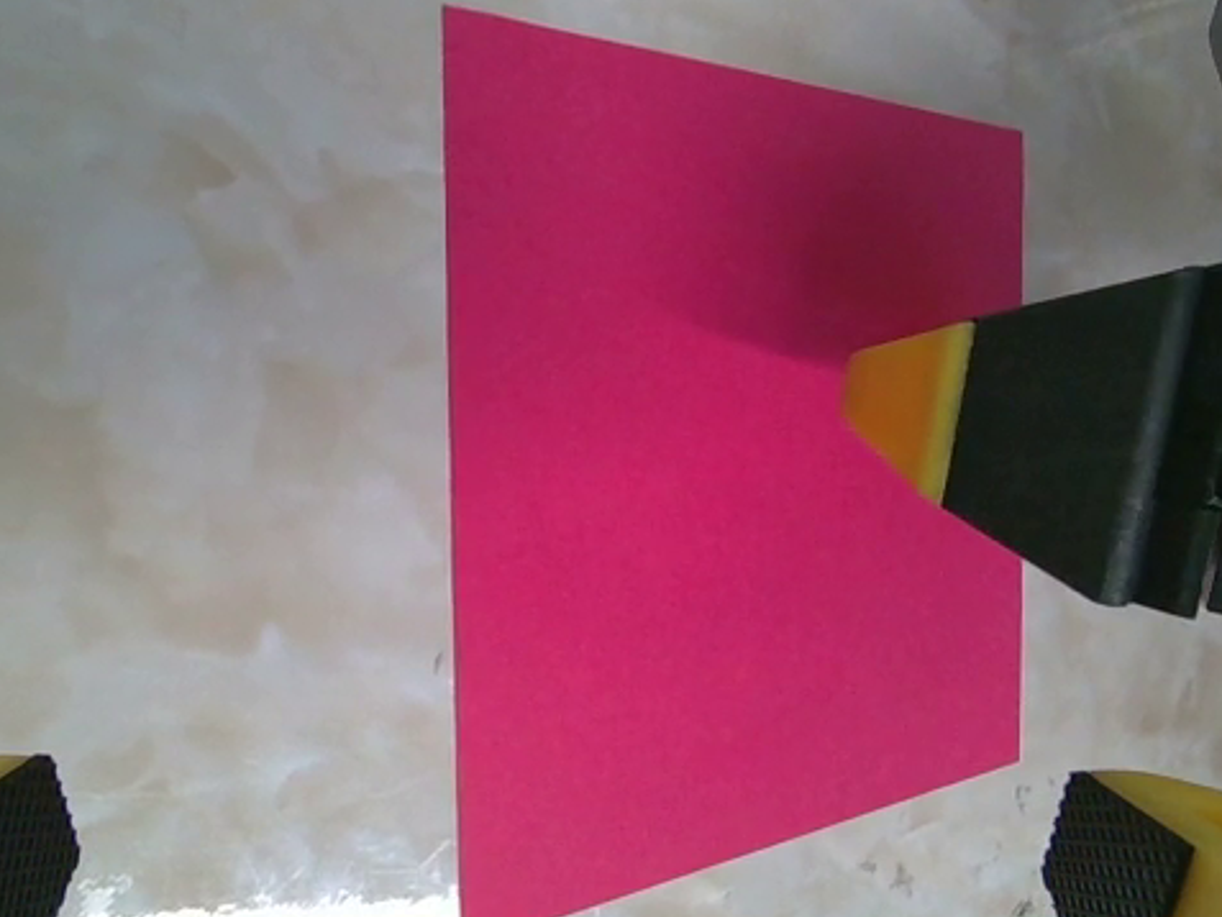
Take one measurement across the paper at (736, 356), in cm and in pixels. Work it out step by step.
Real size ≈ 18.8 cm
Edges: (732, 70), (745, 851)
Apparent size = √((745 − 732)² + (851 − 70)²) = 781 px
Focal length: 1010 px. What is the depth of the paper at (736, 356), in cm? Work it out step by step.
Depth = focal length × real size / apparent size = 1010 × 18.8 / 781 = 24.3 cm
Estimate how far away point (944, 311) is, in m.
0.280
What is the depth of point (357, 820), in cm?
19.3
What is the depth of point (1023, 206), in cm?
29.9
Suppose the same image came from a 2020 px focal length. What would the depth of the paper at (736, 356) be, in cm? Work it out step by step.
Depth = focal length × real size / apparent size = 2020 × 18.8 / 781 = 48.6 cm
